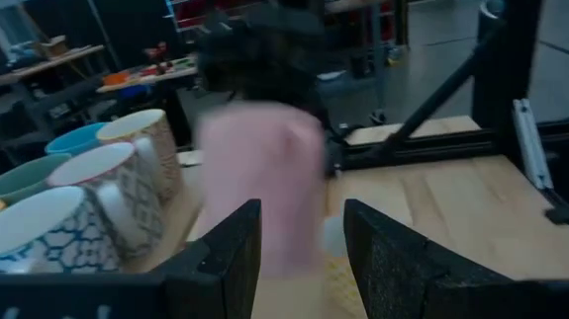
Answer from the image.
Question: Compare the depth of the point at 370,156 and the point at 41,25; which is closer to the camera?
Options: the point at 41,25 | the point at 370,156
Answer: the point at 370,156

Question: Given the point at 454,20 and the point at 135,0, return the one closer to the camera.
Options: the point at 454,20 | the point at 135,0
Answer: the point at 135,0

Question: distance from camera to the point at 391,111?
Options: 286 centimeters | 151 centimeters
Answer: 286 centimeters

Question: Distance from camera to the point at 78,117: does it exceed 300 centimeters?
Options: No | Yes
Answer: Yes

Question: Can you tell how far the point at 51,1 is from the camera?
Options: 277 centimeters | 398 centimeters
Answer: 398 centimeters

